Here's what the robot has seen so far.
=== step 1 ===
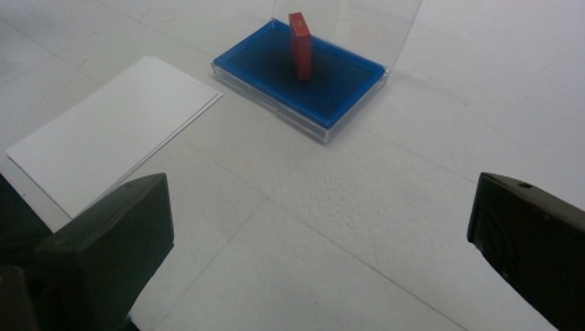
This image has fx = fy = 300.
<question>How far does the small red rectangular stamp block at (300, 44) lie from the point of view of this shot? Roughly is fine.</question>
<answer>23 cm</answer>
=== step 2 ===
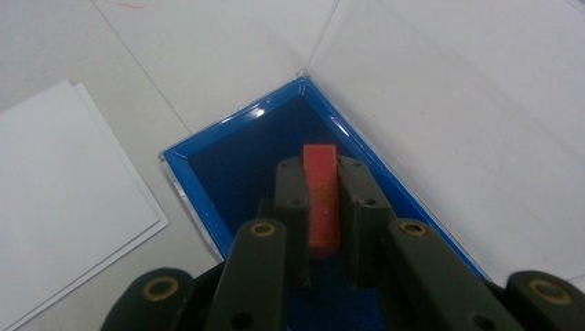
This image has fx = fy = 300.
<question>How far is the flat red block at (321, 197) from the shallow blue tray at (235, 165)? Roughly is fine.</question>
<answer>6 cm</answer>
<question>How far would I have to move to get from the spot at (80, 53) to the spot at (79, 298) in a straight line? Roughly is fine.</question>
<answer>14 cm</answer>
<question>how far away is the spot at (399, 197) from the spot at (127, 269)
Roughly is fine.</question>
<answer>13 cm</answer>
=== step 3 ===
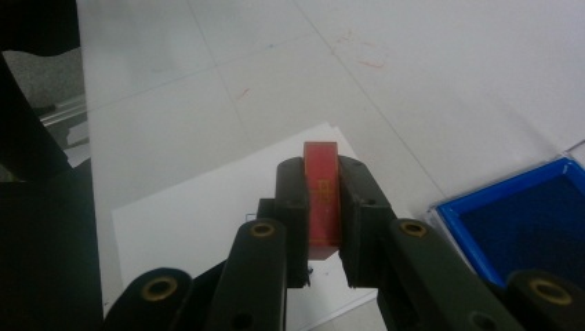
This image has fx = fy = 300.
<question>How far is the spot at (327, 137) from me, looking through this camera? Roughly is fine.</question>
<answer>20 cm</answer>
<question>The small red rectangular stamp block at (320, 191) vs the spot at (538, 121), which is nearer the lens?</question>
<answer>the small red rectangular stamp block at (320, 191)</answer>
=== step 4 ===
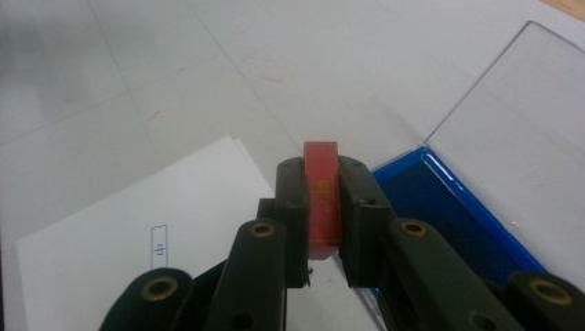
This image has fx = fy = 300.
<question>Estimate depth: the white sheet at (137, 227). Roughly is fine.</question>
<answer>19 cm</answer>
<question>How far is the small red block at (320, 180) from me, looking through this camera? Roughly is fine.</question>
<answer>9 cm</answer>
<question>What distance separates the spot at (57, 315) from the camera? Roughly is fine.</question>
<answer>17 cm</answer>
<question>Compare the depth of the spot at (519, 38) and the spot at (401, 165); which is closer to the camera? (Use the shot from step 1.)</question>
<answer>the spot at (401, 165)</answer>
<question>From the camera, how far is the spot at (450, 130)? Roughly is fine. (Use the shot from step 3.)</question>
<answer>20 cm</answer>
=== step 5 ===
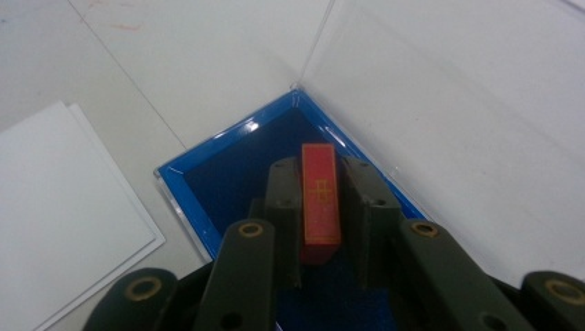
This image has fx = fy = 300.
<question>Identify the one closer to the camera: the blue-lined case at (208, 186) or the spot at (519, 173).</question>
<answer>the blue-lined case at (208, 186)</answer>
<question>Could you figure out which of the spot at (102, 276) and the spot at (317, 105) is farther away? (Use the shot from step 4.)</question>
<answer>the spot at (317, 105)</answer>
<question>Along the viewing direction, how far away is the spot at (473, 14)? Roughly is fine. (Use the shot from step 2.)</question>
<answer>20 cm</answer>
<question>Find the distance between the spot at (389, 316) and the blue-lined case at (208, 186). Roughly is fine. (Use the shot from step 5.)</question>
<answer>9 cm</answer>
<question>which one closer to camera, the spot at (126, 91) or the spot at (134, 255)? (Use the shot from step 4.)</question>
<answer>the spot at (134, 255)</answer>
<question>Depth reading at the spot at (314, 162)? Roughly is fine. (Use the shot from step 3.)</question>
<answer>10 cm</answer>
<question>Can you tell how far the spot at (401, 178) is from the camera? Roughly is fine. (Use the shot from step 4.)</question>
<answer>18 cm</answer>
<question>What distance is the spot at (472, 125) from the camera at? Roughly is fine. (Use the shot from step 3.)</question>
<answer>20 cm</answer>
